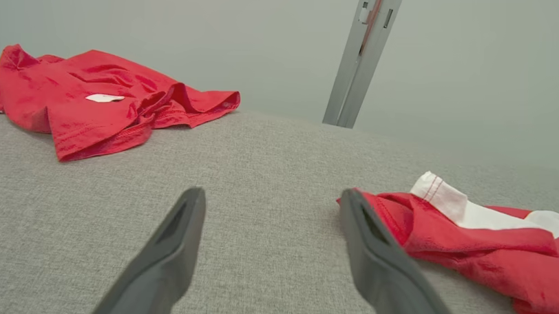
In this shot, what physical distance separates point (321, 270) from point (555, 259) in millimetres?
165

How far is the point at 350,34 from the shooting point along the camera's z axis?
2.281 feet

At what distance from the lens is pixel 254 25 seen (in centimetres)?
68.3

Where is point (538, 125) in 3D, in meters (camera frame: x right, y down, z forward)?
(0.598, -0.072, 0.796)

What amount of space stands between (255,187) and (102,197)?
0.12 m

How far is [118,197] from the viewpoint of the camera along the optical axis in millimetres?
247

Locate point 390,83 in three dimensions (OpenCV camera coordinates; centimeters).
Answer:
(23.9, -15.8, 74.7)

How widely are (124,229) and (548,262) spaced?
0.29 m

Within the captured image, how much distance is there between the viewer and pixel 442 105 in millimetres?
771

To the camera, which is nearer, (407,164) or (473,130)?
(407,164)

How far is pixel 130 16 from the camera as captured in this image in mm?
668

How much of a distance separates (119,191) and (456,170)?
37.6cm

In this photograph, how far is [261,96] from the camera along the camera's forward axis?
75.5 cm

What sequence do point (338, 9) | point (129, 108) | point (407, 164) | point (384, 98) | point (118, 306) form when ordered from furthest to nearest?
point (384, 98)
point (338, 9)
point (407, 164)
point (129, 108)
point (118, 306)

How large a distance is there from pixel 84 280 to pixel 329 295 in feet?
0.50

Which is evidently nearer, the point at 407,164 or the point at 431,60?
the point at 407,164

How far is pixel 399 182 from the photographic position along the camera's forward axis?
35.5 cm

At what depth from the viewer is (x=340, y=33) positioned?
694 millimetres

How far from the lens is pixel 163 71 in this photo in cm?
72.4

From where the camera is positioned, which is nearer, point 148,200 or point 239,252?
point 239,252

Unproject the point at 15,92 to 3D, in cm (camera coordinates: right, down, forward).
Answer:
(-26.6, -6.6, 32.3)

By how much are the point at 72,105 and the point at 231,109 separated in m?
0.19

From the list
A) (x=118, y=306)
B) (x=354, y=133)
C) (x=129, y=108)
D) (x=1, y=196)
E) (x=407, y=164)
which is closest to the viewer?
(x=118, y=306)
